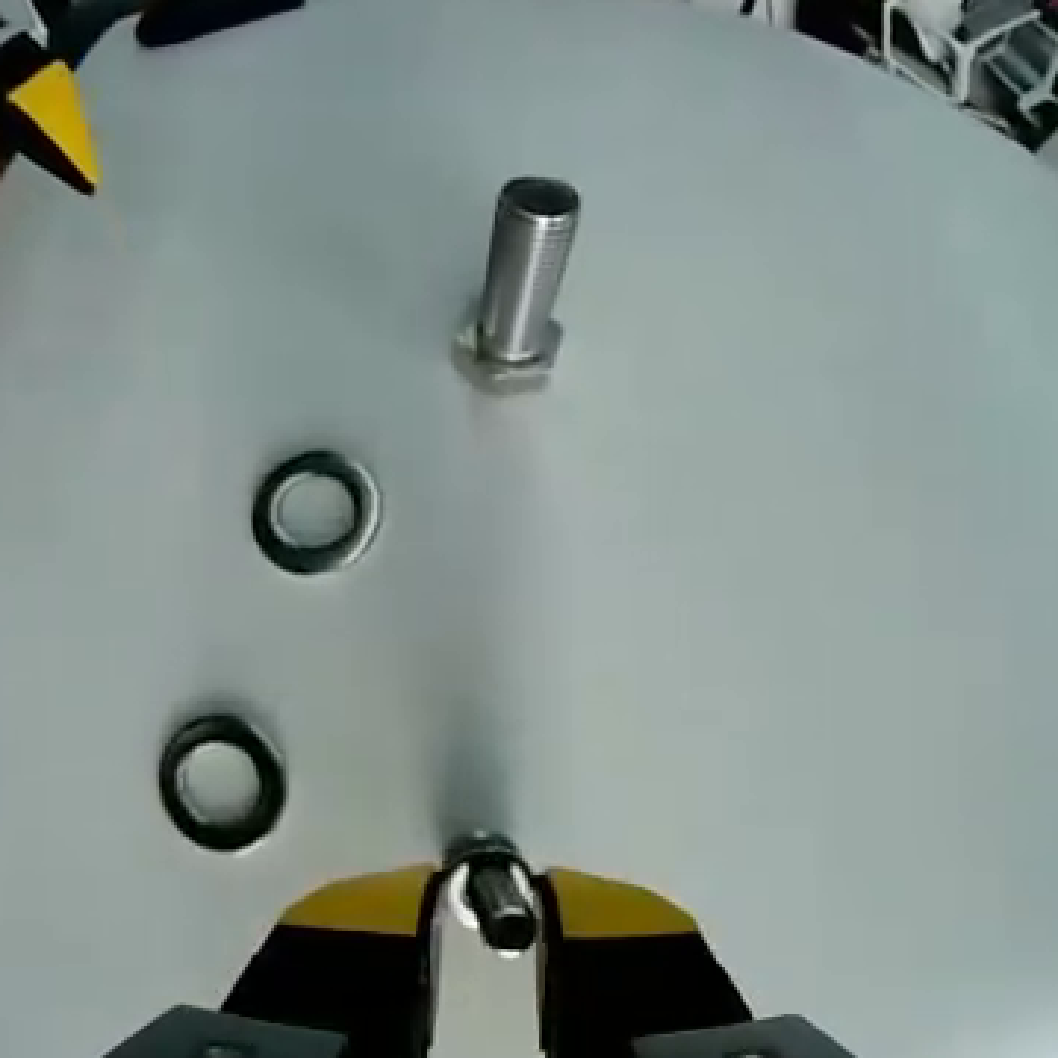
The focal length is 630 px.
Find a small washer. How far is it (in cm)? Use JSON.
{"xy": [337, 470], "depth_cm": 16.9}
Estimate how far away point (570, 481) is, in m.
0.174
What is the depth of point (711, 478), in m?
0.178
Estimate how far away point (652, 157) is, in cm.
21.9
